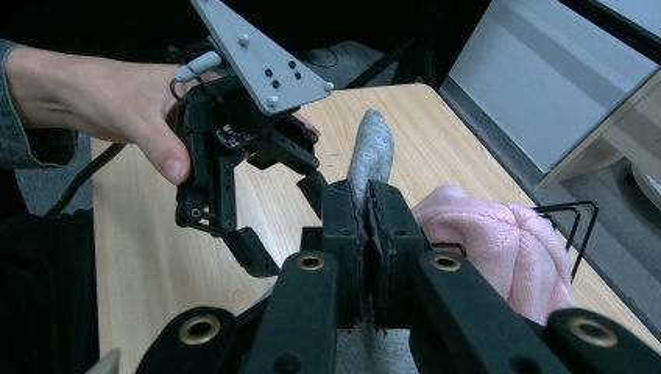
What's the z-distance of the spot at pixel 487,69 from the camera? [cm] Roughly 158 cm
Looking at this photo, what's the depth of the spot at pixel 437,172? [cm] Roughly 54 cm
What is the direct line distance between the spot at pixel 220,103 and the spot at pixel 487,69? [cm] Roughly 167 cm
